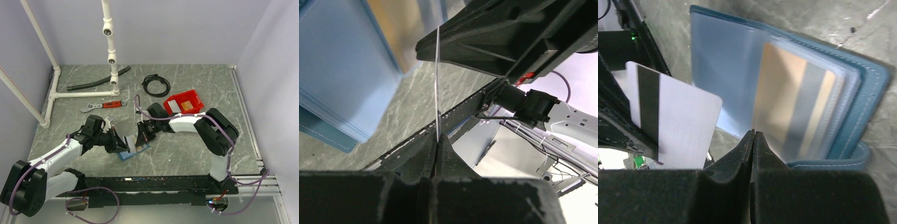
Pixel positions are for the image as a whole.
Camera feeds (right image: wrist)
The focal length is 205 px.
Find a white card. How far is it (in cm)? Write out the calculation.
Pixel: (676, 129)
Edges: (630, 110), (711, 135)
Apparent size = √((711 − 630)² + (135 − 110)²) = 85 px
Real size ≈ 5.4 cm
Depth = focal length × real size ÷ apparent size = 205 × 5.4 ÷ 85 = 13.0 cm
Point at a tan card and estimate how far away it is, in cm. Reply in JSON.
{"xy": [780, 101], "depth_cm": 13.4}
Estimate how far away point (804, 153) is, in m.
0.131
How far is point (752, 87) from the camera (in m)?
0.150
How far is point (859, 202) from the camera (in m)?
0.030
